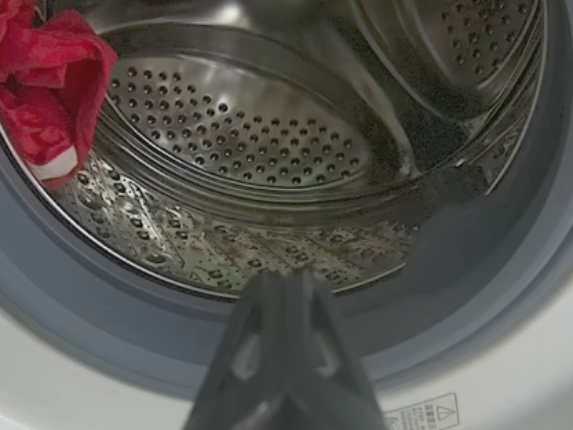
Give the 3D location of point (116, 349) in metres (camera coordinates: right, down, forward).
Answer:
(-0.096, 0.076, 0.381)

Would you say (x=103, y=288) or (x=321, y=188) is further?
(x=321, y=188)

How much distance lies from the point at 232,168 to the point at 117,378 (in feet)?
1.312

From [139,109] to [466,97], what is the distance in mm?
337

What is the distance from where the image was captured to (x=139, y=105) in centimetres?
72.8

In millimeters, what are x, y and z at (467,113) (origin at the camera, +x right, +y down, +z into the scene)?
(181, -101, 684)

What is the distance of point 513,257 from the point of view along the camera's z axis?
337 millimetres

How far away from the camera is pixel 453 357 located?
14.40 inches

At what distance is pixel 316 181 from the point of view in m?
0.764

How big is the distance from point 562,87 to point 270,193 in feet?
1.629

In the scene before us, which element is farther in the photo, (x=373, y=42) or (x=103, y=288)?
(x=373, y=42)

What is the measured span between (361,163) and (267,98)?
4.90 inches

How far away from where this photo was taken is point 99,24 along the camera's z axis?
2.230 ft

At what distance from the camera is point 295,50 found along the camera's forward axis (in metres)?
0.686

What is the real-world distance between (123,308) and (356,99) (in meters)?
0.388

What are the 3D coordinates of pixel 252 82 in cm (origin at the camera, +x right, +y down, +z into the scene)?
(-3.5, -13.6, 70.7)

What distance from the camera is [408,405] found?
1.281ft

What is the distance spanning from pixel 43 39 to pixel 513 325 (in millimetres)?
302

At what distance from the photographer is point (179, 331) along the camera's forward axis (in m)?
0.408

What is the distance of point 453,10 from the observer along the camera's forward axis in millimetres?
639
